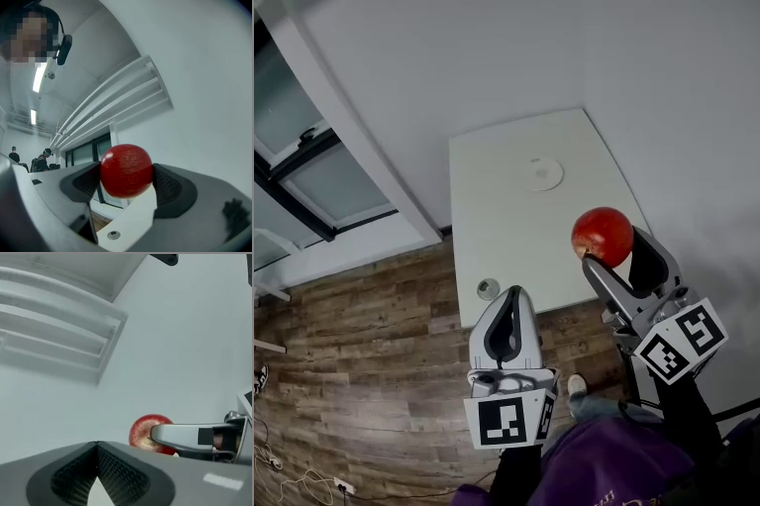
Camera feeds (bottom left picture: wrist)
- the apple at (x=148, y=427) camera range (cm): 18.7
- lens-to-point (x=106, y=338) distance (cm): 111.0
- point (x=45, y=362) camera distance (cm): 87.4
- range to point (x=71, y=440) (cm): 77.8
- depth at point (x=142, y=338) (cm): 83.0
